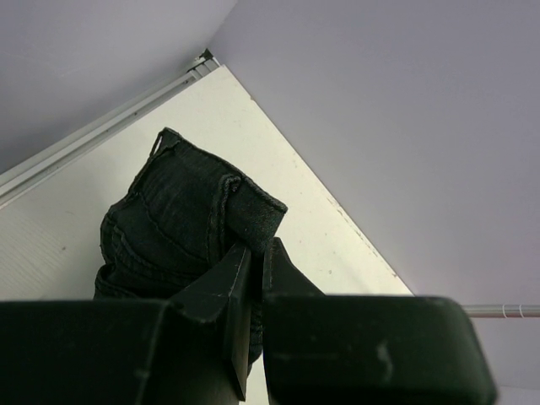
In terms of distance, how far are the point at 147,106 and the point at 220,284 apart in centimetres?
56.5

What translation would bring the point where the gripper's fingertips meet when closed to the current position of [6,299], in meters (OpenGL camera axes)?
(-0.295, -0.088, -0.219)

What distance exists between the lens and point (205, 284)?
90 millimetres

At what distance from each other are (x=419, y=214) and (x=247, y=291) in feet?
2.161

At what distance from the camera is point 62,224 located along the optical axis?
16.70 inches

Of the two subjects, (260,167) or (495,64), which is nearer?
(495,64)

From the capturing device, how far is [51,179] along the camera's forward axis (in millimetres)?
434

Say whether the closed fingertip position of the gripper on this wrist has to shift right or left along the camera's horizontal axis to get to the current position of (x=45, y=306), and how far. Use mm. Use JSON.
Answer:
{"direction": "left", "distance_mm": 17}

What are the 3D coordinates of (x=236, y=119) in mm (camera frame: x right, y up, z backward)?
(-72, 178, -669)

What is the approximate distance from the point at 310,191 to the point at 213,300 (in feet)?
2.210

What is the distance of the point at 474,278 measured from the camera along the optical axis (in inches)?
28.70

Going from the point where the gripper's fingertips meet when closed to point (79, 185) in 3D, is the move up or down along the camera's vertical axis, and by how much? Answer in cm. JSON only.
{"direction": "up", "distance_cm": 4.6}

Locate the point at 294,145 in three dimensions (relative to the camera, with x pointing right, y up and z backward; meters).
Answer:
(0.048, 0.137, -0.737)

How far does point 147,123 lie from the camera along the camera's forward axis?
21.48 inches

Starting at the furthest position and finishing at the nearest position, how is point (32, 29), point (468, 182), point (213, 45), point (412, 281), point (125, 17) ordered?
point (412, 281) > point (213, 45) > point (468, 182) > point (125, 17) > point (32, 29)

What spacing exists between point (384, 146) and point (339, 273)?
0.932 ft

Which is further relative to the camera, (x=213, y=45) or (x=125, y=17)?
(x=213, y=45)

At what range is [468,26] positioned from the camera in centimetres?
44.2

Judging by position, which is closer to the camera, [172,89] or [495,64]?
[495,64]

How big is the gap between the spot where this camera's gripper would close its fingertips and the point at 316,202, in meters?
0.603

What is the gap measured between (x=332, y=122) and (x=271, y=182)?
0.558 ft

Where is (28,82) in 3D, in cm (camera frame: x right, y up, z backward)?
(-25.5, 13.0, -34.0)

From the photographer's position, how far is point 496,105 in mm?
487

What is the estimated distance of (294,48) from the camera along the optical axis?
58.6 cm

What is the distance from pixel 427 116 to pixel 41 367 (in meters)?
0.612

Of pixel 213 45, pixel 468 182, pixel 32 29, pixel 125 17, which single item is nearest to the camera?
pixel 32 29

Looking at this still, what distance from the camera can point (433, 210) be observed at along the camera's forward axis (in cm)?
66.5
